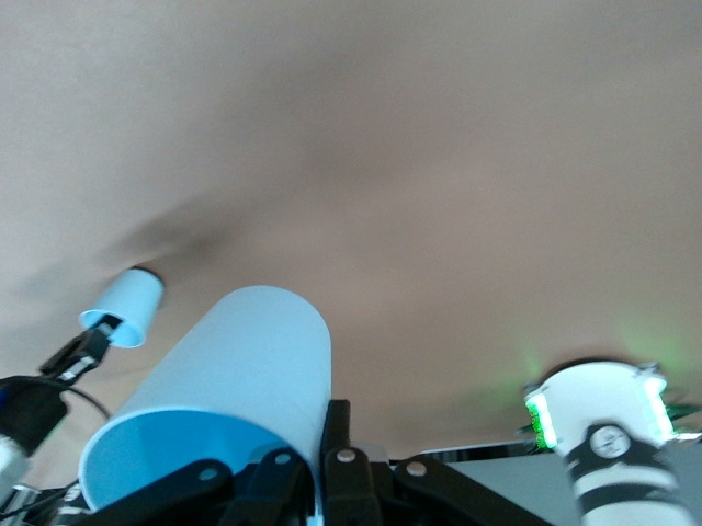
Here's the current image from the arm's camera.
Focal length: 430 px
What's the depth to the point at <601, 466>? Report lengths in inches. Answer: approx. 20.6 inches
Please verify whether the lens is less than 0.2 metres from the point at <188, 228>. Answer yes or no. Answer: no
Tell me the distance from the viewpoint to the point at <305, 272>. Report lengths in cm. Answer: approx. 55.2 centimetres
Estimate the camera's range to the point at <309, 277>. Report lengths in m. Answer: approx. 0.559 metres
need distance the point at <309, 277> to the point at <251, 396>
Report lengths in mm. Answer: approx. 432 millimetres
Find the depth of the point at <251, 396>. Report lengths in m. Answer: approx. 0.129 metres
